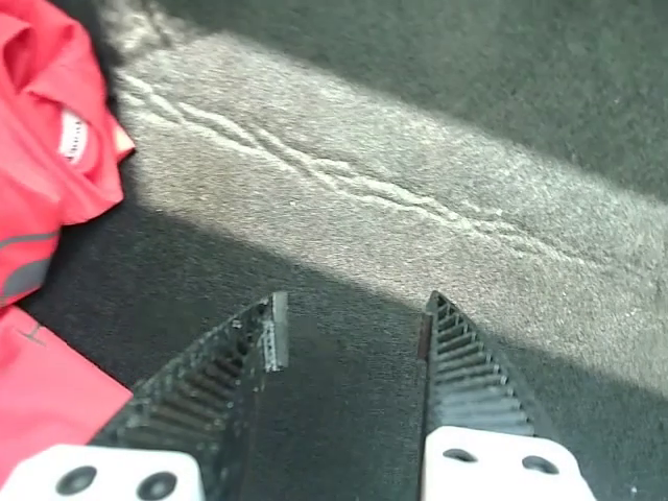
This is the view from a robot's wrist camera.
Operator: Is the dark worktop at (418, 209) farther from the camera than the red shirt at (52, 137)? (yes/no)
Robot: Yes.
Operator: Determine whether point (382, 253) or point (74, 62) is closer to the camera.
Robot: Point (74, 62).
Operator: How much distance lies between the dark worktop at (418, 209) and point (74, 62), point to point?
Robot: 149 mm.
Operator: Tell me how far into the scene point (289, 448) sits, measured from the camera.
Robot: 249 mm.
Operator: How far are point (218, 319) and the red shirt at (52, 137) from each other?
Robot: 104 mm.
Operator: Of point (488, 353) and point (263, 27), which one is farther from the camera?
Robot: Point (263, 27).
Operator: Find the depth of point (218, 319).
Robot: 226 mm.
